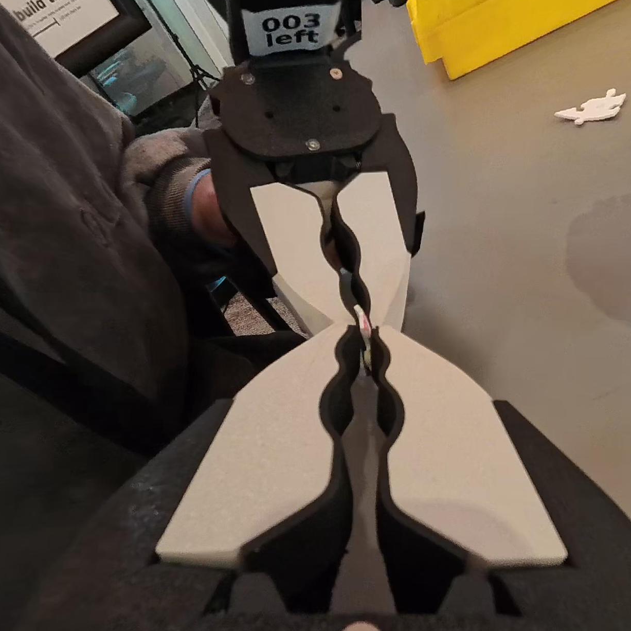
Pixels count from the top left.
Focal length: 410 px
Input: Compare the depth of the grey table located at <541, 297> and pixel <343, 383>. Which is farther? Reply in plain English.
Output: Between the grey table located at <541, 297> and pixel <343, 383>, the object deeper in the scene is the grey table located at <541, 297>.
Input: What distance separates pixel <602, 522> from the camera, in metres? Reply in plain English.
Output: The range from the camera to pixel <602, 522> is 0.059 metres.
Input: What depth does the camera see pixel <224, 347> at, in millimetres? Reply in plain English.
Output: The range from the camera to pixel <224, 347> is 370 millimetres.
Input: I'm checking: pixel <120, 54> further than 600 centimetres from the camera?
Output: No
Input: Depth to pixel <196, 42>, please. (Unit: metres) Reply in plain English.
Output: Relative to the camera, pixel <196, 42> sits at a depth of 4.250 metres.
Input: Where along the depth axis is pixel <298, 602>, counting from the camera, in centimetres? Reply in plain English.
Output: In this image, the depth of pixel <298, 602> is roughly 17.0 centimetres.
